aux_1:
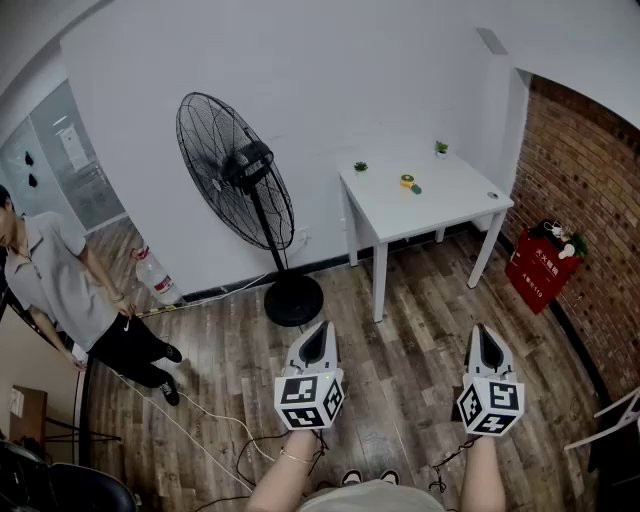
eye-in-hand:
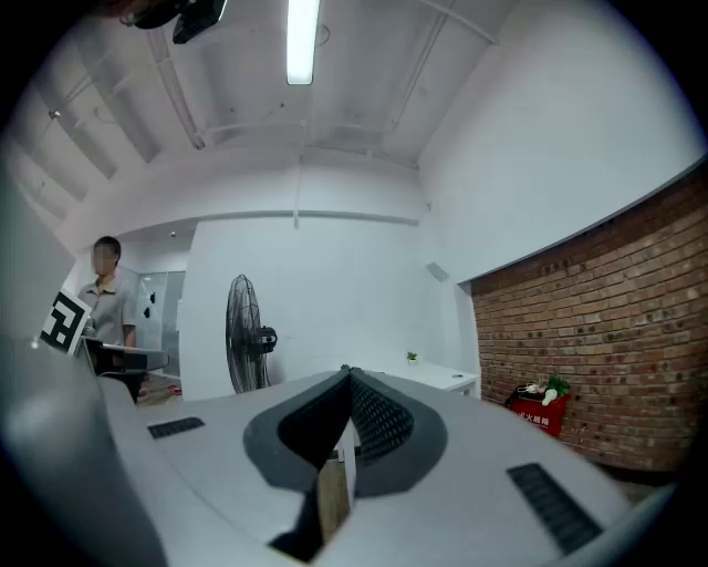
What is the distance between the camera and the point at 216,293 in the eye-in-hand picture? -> about 1.10 meters
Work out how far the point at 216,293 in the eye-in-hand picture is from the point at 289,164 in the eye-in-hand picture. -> about 1.43 meters
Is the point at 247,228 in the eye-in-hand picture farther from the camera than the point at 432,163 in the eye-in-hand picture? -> no
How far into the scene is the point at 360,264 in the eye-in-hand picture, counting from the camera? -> about 1.40 meters
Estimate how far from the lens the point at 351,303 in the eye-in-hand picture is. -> about 1.30 meters
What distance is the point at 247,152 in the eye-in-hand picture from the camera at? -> about 1.40 meters
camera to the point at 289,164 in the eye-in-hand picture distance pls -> about 1.45 meters
